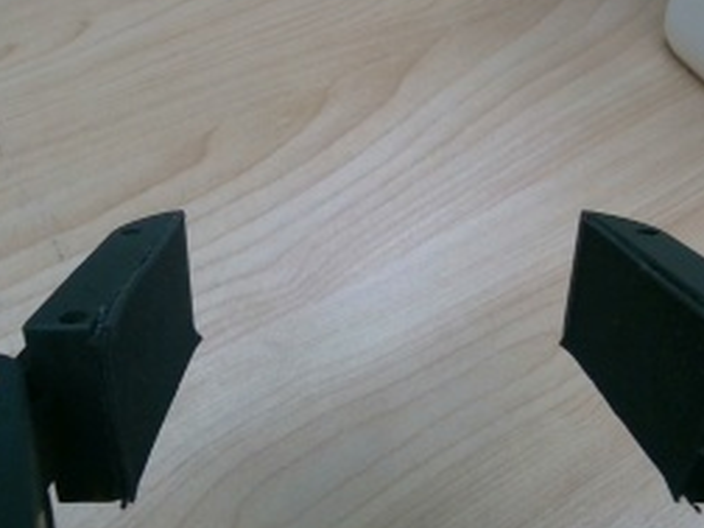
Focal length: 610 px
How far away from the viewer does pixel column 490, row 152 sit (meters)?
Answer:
The depth is 0.220 meters.
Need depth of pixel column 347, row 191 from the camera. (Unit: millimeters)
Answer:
Around 207 millimeters.
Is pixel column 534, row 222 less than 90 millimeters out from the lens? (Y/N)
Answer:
N
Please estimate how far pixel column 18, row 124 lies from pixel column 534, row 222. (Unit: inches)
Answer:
Straight line: 7.6 inches.
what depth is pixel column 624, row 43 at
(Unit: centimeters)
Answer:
Around 26.2 centimeters.
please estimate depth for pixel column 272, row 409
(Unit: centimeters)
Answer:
About 16.2 centimeters.
